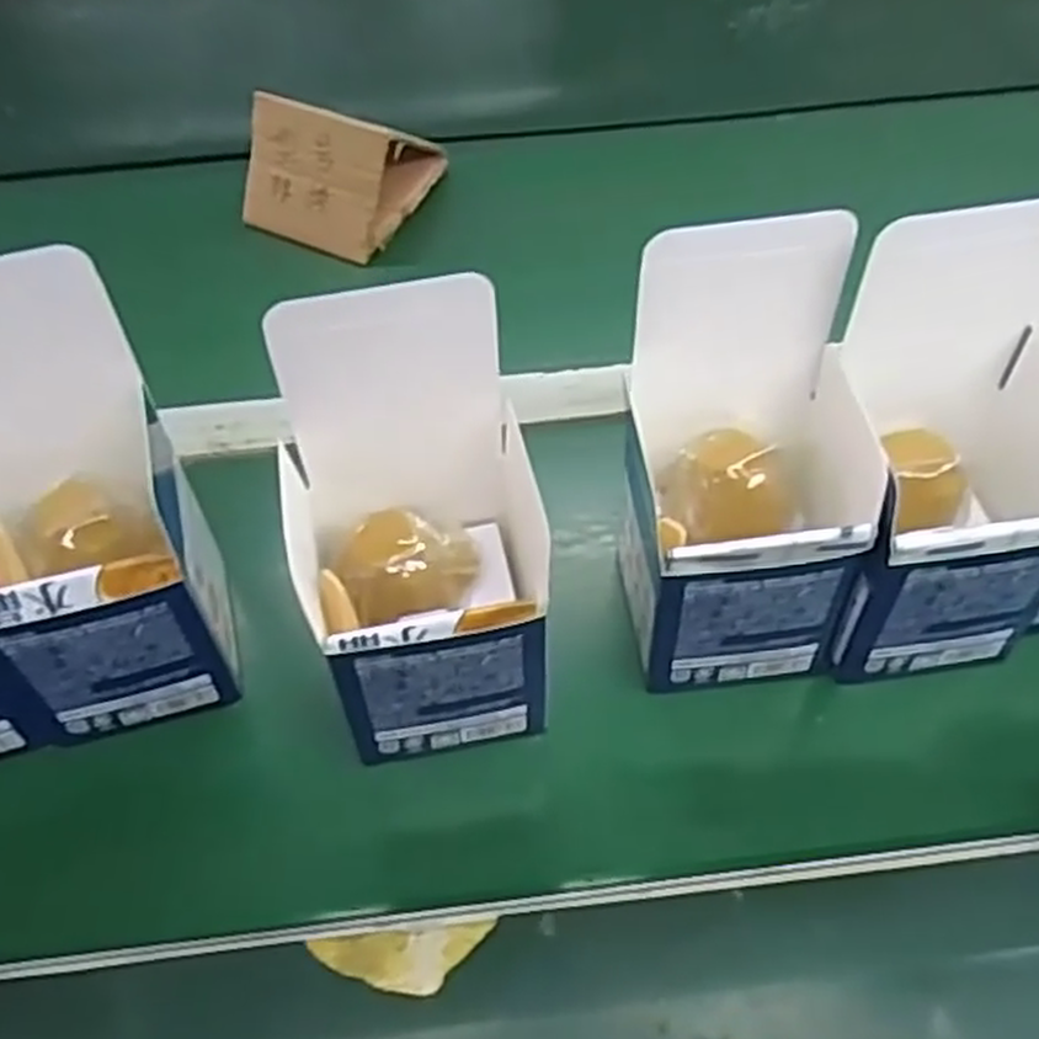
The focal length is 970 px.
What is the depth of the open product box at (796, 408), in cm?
39.0
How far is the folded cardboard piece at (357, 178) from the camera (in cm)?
64.0
